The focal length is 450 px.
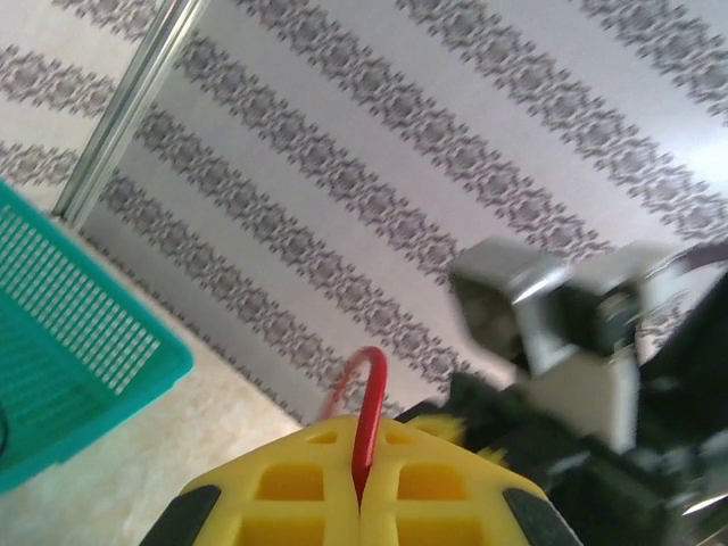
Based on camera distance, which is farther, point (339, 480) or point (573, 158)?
point (573, 158)

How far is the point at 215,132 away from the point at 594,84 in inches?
21.94

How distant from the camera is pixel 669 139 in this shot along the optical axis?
1.931ft

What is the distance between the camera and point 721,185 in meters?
0.59

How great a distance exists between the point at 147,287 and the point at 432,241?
507 millimetres

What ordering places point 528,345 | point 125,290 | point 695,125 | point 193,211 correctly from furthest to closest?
point 193,211
point 695,125
point 125,290
point 528,345

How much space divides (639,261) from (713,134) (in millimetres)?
600

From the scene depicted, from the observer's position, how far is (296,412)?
0.78 m

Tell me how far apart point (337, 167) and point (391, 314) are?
0.24m

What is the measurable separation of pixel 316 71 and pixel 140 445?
55.3cm

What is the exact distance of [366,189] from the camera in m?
0.68

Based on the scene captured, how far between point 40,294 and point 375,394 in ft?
1.90

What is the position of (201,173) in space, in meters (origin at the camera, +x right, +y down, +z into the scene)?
(-0.253, -0.169, 0.732)

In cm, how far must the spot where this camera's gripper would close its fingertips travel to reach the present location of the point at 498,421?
10.2

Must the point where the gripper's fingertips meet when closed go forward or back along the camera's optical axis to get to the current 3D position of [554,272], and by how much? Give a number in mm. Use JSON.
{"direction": "forward", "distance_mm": 47}

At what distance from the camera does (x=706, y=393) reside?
0.17 metres

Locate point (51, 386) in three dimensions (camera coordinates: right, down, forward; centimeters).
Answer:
(-33.1, 11.9, 48.0)

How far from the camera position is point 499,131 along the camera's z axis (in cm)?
62.9

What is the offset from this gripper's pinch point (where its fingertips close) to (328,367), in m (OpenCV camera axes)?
(-0.048, 0.120, 0.662)

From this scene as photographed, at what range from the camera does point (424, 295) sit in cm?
69.9

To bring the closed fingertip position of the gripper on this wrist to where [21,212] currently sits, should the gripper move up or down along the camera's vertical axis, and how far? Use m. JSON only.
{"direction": "up", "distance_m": 0.110}

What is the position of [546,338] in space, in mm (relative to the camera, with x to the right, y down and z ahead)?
(64, 21, 149)

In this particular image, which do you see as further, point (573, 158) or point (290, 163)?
point (290, 163)

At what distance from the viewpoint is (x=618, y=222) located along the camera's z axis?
2.045 feet

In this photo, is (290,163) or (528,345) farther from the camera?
(290,163)

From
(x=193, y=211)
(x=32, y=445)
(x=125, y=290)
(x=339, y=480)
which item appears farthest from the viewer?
(x=193, y=211)

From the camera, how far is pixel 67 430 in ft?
1.49
